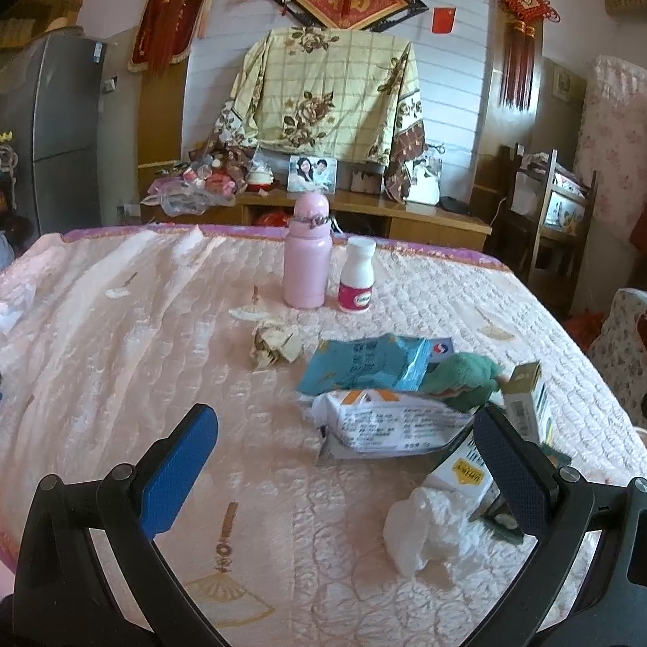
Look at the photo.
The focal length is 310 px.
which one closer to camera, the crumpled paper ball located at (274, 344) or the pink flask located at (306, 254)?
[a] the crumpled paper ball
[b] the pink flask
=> a
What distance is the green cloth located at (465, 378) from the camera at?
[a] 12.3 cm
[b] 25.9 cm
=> b
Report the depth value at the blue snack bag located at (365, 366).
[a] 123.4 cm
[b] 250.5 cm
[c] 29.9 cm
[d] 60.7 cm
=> c
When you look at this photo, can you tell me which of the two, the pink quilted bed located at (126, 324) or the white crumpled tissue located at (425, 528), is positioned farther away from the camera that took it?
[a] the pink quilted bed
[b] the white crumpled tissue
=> a
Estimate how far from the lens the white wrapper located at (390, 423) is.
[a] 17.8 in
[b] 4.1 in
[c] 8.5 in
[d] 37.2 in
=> c
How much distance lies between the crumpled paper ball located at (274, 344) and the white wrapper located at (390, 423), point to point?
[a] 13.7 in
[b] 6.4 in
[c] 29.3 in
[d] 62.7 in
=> b
